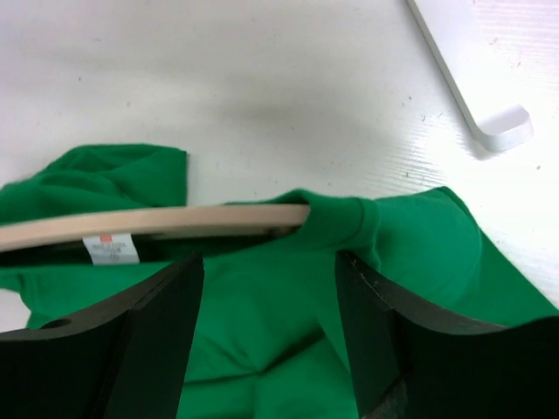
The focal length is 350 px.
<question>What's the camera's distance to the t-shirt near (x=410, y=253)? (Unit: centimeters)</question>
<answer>Maybe 16.7 centimeters.</answer>
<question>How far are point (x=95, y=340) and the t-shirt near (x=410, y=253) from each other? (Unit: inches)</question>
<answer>About 5.6 inches, straight-line.</answer>
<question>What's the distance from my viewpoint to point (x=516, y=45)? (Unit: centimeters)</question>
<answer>Roughly 24.5 centimeters.</answer>
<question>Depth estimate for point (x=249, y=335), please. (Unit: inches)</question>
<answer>Close to 10.6 inches.</answer>
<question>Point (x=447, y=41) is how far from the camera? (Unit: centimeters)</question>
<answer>The camera is 24.1 centimeters from point (x=447, y=41).</answer>
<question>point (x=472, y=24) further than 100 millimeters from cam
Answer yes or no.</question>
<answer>yes</answer>
